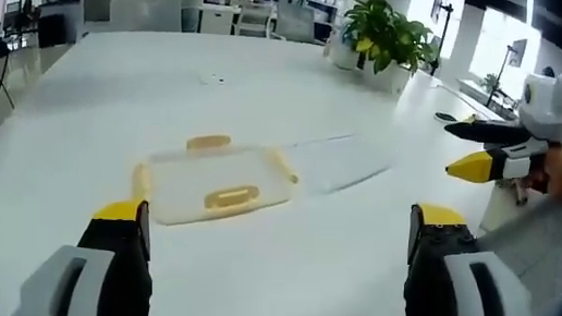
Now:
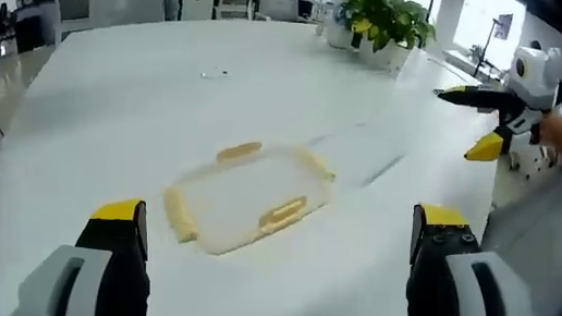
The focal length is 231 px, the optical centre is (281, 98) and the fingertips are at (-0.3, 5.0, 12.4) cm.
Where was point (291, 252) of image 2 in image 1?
[234, 237]
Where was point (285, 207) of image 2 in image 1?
[232, 193]
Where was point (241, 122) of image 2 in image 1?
[223, 122]
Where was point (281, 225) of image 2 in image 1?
[231, 211]
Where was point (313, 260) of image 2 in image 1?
[254, 249]
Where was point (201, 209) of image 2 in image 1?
[163, 185]
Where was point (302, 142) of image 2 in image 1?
[277, 145]
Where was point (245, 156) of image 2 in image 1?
[215, 148]
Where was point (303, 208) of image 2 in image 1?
[255, 199]
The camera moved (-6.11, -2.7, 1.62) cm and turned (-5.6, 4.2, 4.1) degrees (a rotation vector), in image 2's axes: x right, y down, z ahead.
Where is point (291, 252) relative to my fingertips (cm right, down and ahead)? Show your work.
Same point in image 1: (234, 237)
Lens distortion: too large to triangulate
Depth ≈ 18.8 cm
Right of the camera ≈ 0.9 cm
Down from the camera ≈ 14.8 cm
From the fingertips = (right, down, depth) − fingertips = (0.9, 14.8, 18.8) − (-0.3, 5.0, 12.4) = (1.2, 9.8, 6.4) cm
Between the fingers? no
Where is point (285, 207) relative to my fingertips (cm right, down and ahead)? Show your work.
Same point in image 1: (232, 193)
Lens distortion: small
With the camera's turn undone = (232, 193) rotated by (5.6, -4.2, -4.1) degrees = (222, 173)
Parallax in x = 222 − 285 = -63 px
Pixels from centre = 222 − 281 = -59 px
Depth = (focal length × move right − pixels from centre × move ahead) / parallax = (231 × (-6.11) − (-59) × 1.62) / (-63) = (-1411.41 − (-95.58)) / (-63) = -1315.83 / (-63) = 20.9 cm
Right of the camera ≈ 0.4 cm
Down from the camera ≈ 10.7 cm
From the fingertips = (right, down, depth) − fingertips = (0.4, 10.7, 20.9) − (-0.3, 5.0, 12.4) = (0.7, 5.7, 8.5) cm
Between the fingers? no
